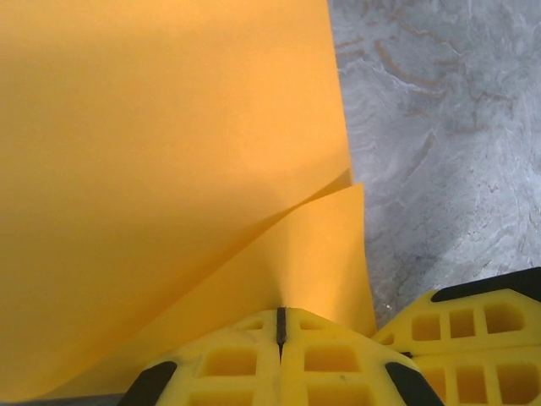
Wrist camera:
Query: Quick one: depth of the point at (267, 211) (millimetres)? Return JSON.
Result: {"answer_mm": 87}
Query: Give the depth of the point at (226, 207) relative to the camera. Measure in millimetres. Return JSON.
Result: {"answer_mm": 80}
Query: Identify whichever of the point at (328, 337) and the point at (506, 23) lies farther from the camera. Return JSON.
Result: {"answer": "point at (506, 23)"}
Query: The point at (203, 331) — depth (millimetres)? Return JSON.
Result: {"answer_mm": 78}
